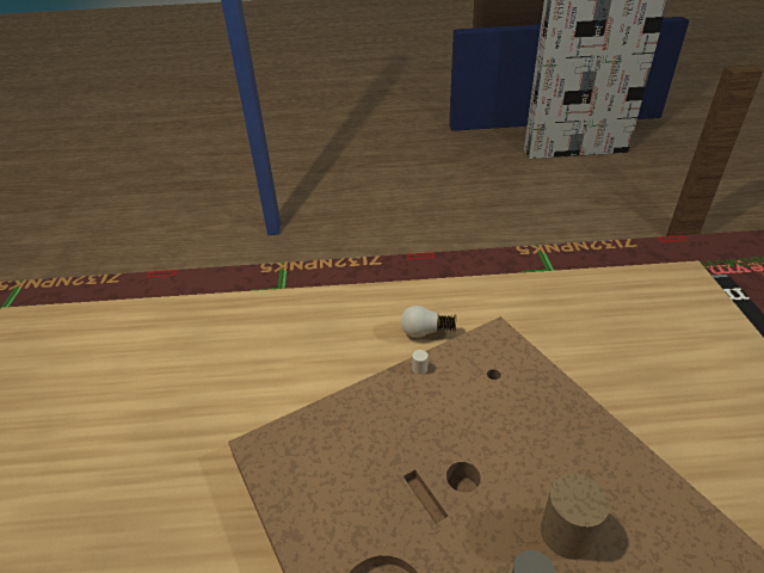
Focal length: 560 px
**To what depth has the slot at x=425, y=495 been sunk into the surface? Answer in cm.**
0.6 centimeters

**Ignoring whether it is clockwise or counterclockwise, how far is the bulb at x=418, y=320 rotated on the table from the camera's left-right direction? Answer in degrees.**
6 degrees

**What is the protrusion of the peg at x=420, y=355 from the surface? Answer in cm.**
1.1 centimeters

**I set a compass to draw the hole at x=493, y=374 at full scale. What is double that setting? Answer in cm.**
0.8 centimeters

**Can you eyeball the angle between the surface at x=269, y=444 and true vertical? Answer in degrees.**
90 degrees

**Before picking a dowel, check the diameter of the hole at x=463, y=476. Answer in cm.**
1.6 centimeters

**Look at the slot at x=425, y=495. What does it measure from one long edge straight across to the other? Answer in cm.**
0.7 centimeters

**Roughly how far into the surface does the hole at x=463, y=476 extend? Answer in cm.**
1.3 centimeters

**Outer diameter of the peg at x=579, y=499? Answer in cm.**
2.3 centimeters

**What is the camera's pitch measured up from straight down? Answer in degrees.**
51 degrees

